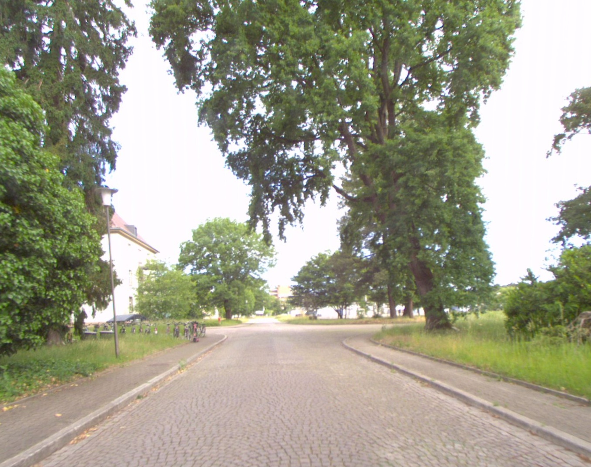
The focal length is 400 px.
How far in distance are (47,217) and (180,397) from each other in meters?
4.30

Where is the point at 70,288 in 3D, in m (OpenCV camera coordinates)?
(-4.89, 1.21, 8.56)

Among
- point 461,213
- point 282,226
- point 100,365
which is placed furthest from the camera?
point 282,226

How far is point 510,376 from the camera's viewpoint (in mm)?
7637

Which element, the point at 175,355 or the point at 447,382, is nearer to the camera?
the point at 447,382

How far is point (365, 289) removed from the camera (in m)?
50.1

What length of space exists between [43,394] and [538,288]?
14.5 metres

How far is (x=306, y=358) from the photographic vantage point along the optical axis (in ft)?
44.6

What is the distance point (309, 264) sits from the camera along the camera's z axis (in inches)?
2637

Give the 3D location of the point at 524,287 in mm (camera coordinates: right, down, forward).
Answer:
(8244, 1961, 14221)

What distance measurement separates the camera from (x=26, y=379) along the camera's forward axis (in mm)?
7747

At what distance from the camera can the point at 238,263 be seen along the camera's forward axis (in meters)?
62.6

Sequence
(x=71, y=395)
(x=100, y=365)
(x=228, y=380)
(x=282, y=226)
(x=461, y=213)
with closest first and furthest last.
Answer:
(x=71, y=395) → (x=228, y=380) → (x=100, y=365) → (x=461, y=213) → (x=282, y=226)

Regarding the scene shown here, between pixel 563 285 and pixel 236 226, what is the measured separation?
58064 mm

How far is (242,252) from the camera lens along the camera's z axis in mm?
68222

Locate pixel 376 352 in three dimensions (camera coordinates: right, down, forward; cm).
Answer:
(304, 446, 1435)

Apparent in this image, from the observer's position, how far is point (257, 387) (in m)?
8.40

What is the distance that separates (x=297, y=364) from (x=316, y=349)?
4.96 m

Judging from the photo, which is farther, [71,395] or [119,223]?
[119,223]

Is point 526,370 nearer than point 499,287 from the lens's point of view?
Yes

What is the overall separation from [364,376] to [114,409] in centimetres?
584

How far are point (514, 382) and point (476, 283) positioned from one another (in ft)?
41.0

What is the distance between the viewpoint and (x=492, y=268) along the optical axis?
23129 mm
